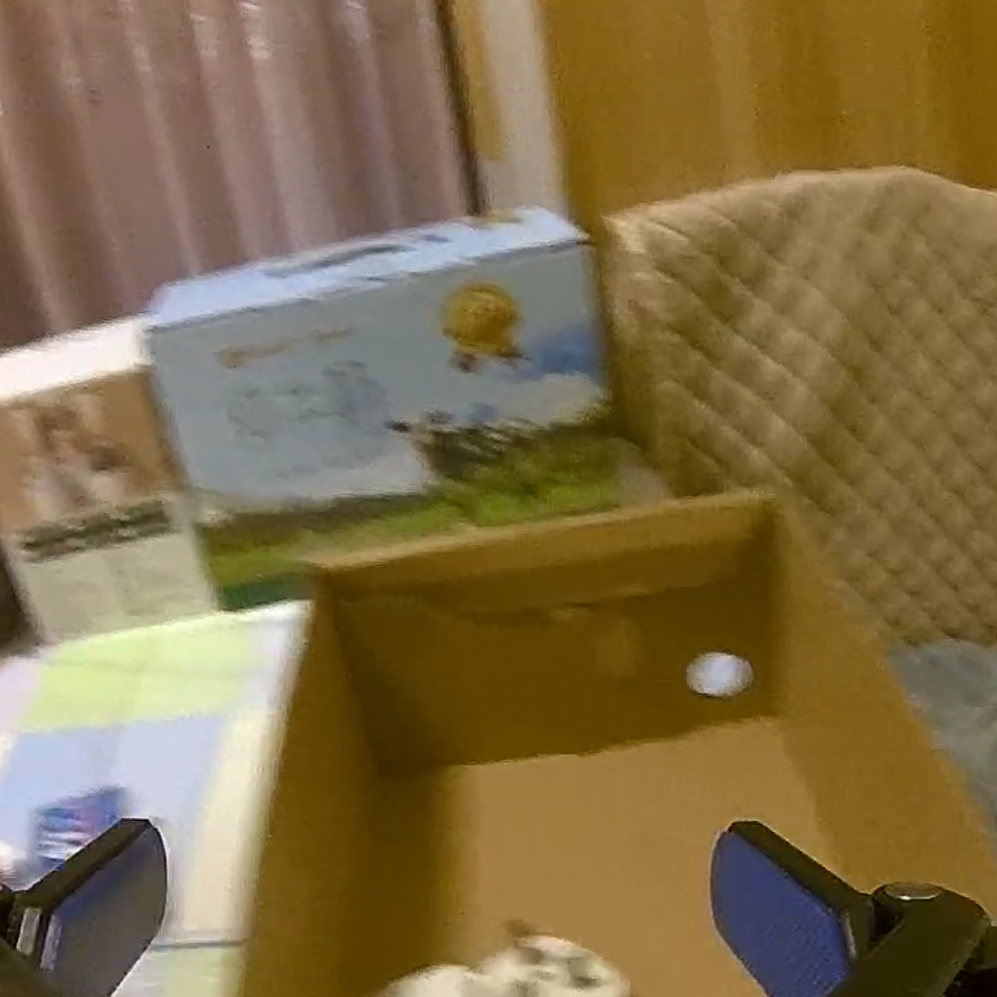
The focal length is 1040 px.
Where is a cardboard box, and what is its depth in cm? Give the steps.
Pixel: (415, 382)
Edge pixels: (178, 452), (601, 351)
Apparent size = √((601 - 178)² + (452 - 351)²) = 435 px
Physical size ≈ 26.3 cm
Depth = focal length · physical size / apparent size = 1040 · 26.3 / 435 = 62.9 cm
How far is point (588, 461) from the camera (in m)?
0.649
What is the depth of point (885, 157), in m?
0.688
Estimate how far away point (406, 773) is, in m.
0.505
